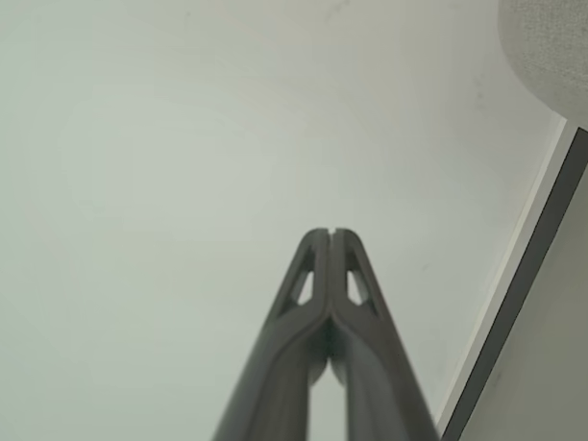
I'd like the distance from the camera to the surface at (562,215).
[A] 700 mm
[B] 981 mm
A
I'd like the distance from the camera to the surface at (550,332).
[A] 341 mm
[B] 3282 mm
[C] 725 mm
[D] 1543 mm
C
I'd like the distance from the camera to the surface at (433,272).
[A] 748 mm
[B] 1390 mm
A
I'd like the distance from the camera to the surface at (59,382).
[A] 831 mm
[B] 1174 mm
A
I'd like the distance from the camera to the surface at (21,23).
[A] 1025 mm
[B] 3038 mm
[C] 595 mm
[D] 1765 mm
C
